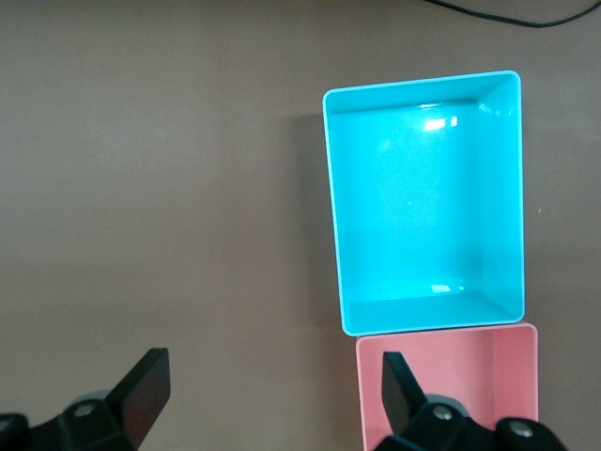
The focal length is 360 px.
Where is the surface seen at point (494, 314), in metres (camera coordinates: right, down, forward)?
(0.259, 0.118, 0.488)

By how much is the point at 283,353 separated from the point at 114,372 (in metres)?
0.291

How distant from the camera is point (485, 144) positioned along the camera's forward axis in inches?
20.26

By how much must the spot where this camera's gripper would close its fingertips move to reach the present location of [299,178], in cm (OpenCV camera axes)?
(0.5, -13.4, 39.0)

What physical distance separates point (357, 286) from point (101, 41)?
534 millimetres

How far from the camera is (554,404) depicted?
58.9cm

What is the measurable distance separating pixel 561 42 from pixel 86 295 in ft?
2.682

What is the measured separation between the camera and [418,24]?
20.27 inches

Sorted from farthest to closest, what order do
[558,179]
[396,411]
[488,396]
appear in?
[488,396], [558,179], [396,411]

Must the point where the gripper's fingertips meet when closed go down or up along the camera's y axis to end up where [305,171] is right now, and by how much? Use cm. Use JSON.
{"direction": "up", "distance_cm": 14.4}

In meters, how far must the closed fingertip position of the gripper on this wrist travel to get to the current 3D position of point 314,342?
0.448

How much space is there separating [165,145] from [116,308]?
28.0 centimetres

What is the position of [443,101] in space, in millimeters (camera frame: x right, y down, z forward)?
(202, -180, 518)

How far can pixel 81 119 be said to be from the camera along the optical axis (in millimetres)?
553

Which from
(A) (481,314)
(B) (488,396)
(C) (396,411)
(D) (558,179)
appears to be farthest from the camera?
(B) (488,396)

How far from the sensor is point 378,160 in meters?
0.544

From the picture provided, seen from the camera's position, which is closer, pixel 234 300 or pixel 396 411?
pixel 396 411

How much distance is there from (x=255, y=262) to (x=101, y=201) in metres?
0.262

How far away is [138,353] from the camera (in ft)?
1.986

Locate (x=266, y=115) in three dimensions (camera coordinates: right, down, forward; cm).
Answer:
(-5.5, -16.7, 54.2)

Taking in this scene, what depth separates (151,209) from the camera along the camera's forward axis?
1.867 ft

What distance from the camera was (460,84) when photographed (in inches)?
17.86

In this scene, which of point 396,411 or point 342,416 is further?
point 342,416

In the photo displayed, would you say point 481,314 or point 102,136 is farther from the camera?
point 102,136

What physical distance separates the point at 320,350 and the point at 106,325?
358mm

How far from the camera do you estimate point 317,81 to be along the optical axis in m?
0.532

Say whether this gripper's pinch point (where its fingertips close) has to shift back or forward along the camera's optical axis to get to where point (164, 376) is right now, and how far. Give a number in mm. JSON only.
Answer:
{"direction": "back", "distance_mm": 19}
